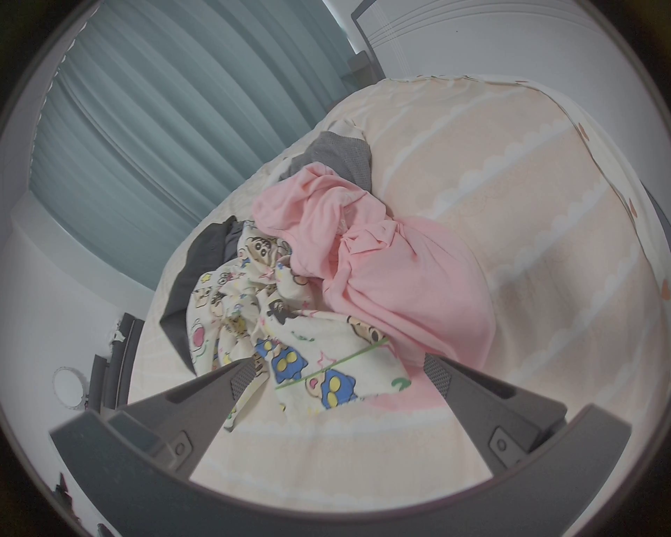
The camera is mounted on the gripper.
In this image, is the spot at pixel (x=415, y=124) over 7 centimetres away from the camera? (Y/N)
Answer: Y
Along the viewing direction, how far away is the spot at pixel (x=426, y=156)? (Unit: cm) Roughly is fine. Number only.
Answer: 15
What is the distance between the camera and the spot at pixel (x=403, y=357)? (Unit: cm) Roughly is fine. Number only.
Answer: 12
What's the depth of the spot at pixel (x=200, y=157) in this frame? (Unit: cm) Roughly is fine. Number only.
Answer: 98
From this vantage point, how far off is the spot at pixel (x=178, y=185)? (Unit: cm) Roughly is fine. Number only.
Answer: 106
